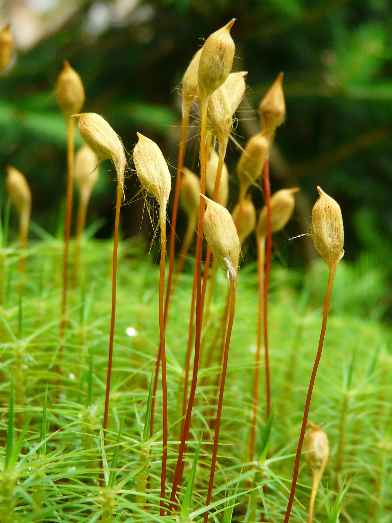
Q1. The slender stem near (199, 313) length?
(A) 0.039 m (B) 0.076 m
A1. A

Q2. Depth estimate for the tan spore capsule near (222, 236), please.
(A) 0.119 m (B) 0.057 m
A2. B

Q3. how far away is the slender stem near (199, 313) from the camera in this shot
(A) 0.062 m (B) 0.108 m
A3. A

